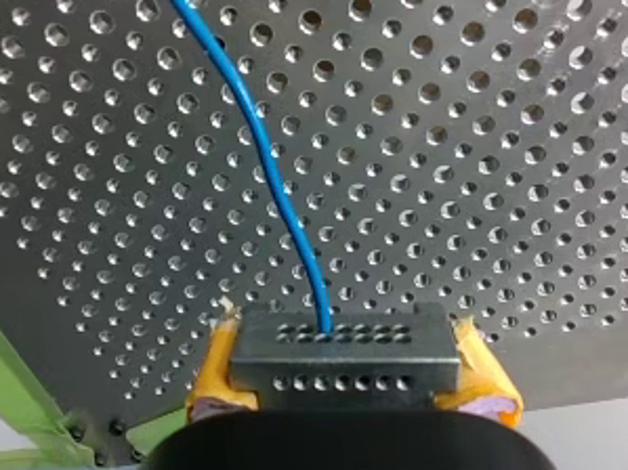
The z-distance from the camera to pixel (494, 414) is 11.3 centimetres.
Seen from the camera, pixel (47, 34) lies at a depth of 26.1 centimetres.
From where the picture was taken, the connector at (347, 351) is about 11.3 centimetres away.
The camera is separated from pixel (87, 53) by 26.6 centimetres.
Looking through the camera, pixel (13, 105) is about 28.0 centimetres away.
